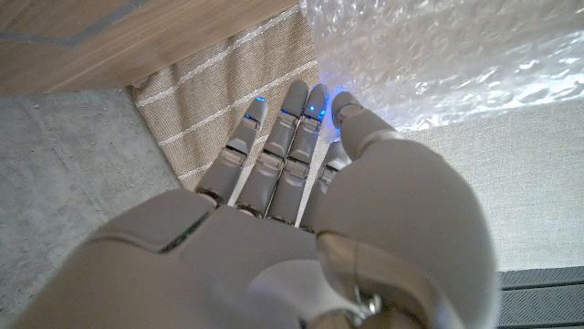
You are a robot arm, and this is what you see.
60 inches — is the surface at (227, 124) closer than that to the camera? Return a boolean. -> true
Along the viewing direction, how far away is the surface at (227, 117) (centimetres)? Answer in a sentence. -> Seen from the camera, the surface at (227, 117) lies at a depth of 55.7 centimetres.
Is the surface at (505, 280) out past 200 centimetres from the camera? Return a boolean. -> false
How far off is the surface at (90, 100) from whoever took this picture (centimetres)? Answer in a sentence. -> The surface at (90, 100) sits 49.2 centimetres from the camera.
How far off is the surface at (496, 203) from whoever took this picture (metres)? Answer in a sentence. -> The camera sees the surface at (496, 203) at a depth of 0.543 metres.
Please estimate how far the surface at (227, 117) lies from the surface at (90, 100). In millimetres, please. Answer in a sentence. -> The direct distance between the surface at (227, 117) and the surface at (90, 100) works out to 318 millimetres.
